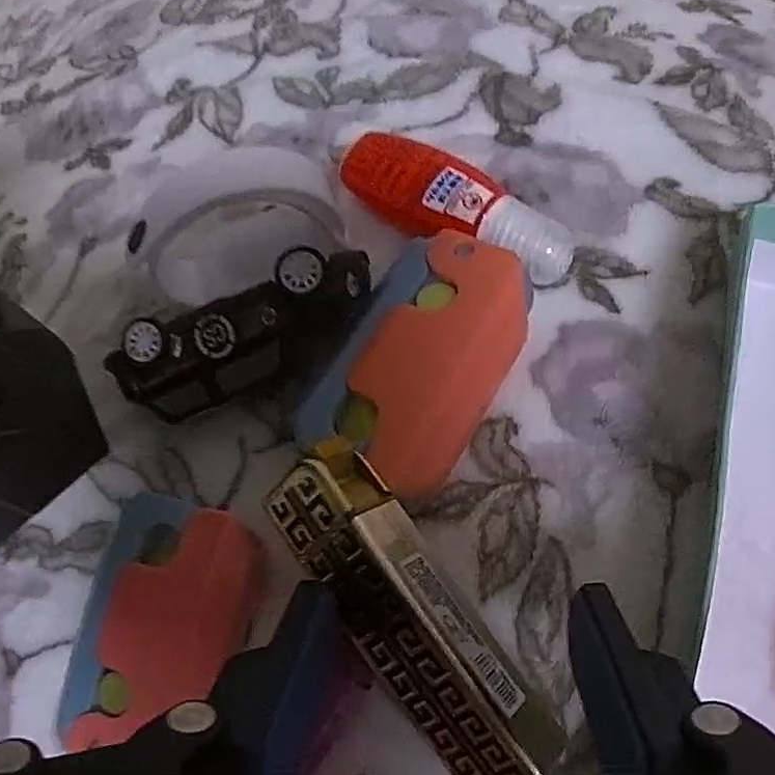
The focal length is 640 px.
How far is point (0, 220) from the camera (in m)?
0.223
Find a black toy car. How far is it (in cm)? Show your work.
Pixel: (189, 365)
Opposite edges: (229, 297), (268, 383)
Size in the image = √((268 - 229)² + (383 - 297)²) = 94 px
Actual size ≈ 2.3 cm
Depth = focal length × actual size / size in the image = 640 × 2.3 / 94 = 15.7 cm
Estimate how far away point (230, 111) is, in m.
0.227
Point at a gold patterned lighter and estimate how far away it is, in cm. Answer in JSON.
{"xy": [495, 730], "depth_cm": 10.5}
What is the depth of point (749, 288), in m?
0.166
